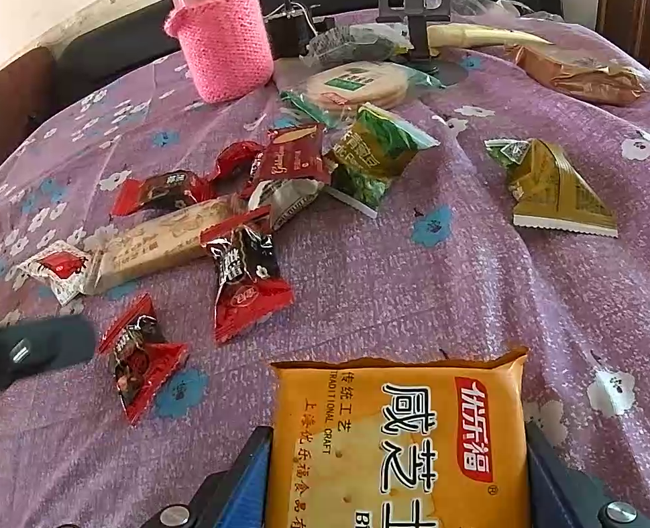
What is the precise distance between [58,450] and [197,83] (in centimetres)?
32.1

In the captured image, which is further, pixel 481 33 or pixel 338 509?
pixel 481 33

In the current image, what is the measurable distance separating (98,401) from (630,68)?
0.420 m

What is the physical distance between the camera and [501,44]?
346 millimetres

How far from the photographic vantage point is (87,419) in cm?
14.7

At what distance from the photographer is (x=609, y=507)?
0.058 meters

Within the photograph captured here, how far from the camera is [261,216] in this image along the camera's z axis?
0.185 m

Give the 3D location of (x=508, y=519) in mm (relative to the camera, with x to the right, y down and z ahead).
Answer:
(41, 59, 75)

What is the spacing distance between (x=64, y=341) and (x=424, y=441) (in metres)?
0.118

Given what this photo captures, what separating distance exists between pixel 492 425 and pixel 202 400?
10.2 cm

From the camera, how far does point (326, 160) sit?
0.191 meters

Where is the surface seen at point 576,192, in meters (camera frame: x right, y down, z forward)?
(0.108, -0.035, 0.155)

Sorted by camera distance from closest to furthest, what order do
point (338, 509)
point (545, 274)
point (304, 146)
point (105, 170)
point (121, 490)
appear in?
1. point (338, 509)
2. point (121, 490)
3. point (545, 274)
4. point (304, 146)
5. point (105, 170)

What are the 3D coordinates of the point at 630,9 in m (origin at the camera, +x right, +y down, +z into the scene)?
(0.903, -0.885, 0.865)

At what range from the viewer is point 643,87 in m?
0.230

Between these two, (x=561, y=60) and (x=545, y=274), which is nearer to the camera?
(x=545, y=274)

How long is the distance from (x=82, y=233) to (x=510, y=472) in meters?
0.278

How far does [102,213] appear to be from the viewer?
257 millimetres

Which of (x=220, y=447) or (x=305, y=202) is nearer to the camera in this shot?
(x=220, y=447)

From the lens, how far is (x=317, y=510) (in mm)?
86

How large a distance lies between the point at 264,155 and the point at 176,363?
0.359ft

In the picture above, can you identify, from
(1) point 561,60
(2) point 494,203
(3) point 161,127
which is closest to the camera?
(2) point 494,203

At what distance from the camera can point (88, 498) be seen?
0.121 metres
